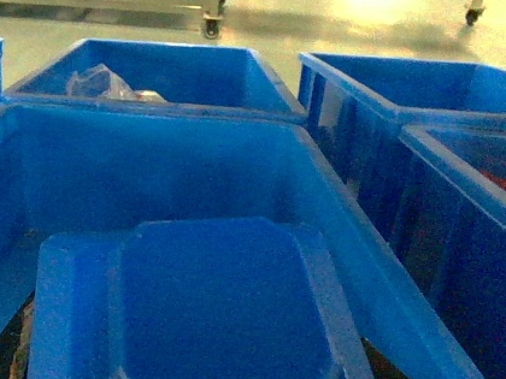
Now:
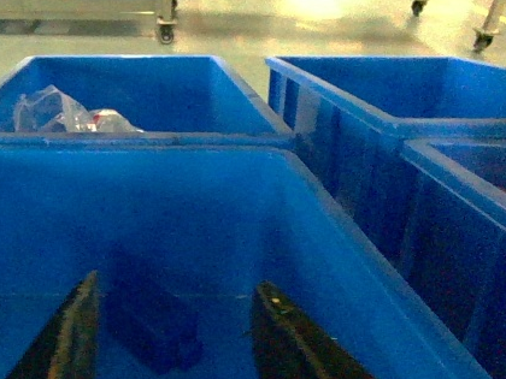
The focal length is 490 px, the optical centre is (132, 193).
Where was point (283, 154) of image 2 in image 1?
[294, 128]
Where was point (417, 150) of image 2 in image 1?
[411, 134]
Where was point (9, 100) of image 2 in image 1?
[63, 75]
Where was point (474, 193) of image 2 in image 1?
[447, 165]
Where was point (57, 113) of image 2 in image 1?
[104, 90]
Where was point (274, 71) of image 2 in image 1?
[305, 66]
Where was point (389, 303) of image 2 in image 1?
[350, 226]
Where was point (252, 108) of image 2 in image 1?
[276, 93]
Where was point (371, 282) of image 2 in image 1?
[341, 213]
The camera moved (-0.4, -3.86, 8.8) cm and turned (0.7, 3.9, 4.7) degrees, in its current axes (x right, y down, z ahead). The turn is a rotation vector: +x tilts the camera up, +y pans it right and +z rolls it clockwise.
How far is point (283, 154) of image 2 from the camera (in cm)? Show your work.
Same point in image 1: (294, 128)
Lens distortion: small
Corrected for the turn = (294, 128) rotated by (-0.7, -3.9, -4.7) degrees = (252, 124)
Disparity in x = 252 - 283 = -31 px
Pixels from centre = 252 - 132 = 120 px
Depth = (focal length × move right - pixels from centre × move ahead) / disparity = (490 × (-0.4) - 120 × 8.8) / (-31) = (-196 - 1056) / (-31) = -1252 / (-31) = 40.4 cm
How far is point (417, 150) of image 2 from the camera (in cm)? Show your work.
Same point in image 1: (411, 134)
Lens distortion: small
Corrected for the turn = (411, 134) rotated by (-0.7, -3.9, -4.7) degrees = (363, 122)
Disparity in x = 363 - 417 = -54 px
Pixels from centre = 363 - 132 = 231 px
Depth = (focal length × move right - pixels from centre × move ahead) / disparity = (490 × (-0.4) - 231 × 8.8) / (-54) = (-196 - 2032.8) / (-54) = -2228.8 / (-54) = 41.3 cm
